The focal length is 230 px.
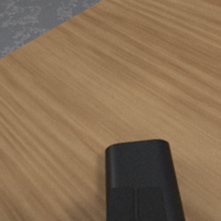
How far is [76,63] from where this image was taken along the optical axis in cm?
21.4

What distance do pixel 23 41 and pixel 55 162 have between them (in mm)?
1799

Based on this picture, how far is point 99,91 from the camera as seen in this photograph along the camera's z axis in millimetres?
190

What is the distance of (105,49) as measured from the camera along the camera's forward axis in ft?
0.73

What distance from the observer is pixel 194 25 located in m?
0.23

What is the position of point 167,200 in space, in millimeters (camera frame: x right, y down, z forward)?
(27, 43, 110)

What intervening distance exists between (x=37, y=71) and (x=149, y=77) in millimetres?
101

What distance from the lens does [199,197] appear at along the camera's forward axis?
13.0 centimetres

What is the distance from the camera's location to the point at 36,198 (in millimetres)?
144

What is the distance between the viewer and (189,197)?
0.13 m

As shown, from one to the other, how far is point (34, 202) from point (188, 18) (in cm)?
21.7

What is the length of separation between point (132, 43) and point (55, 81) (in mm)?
80

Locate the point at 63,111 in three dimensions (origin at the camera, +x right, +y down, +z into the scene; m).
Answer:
(-0.036, 0.001, 0.182)

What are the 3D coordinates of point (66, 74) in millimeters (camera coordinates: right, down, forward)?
(-38, -31, 207)

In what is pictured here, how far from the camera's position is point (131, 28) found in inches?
9.32

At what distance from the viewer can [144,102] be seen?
177 mm
